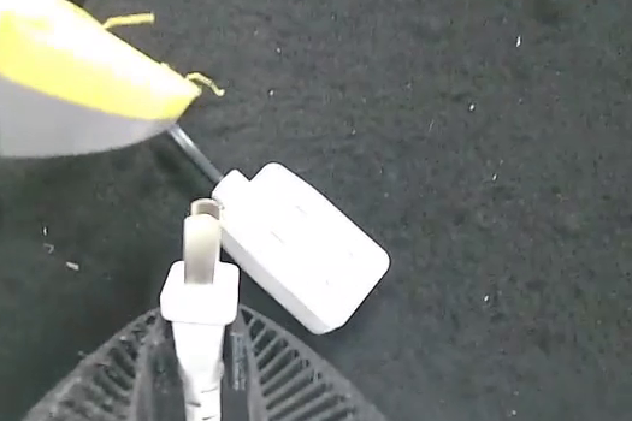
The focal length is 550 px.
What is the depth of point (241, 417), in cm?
15.8
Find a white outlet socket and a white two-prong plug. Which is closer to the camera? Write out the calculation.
White outlet socket: pixel (301, 248), depth ≈ 15.8 cm
White two-prong plug: pixel (202, 286), depth ≈ 11.4 cm
Depths: 11.4 < 15.8
Answer: white two-prong plug
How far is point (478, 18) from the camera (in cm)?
21.6
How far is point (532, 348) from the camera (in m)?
0.18
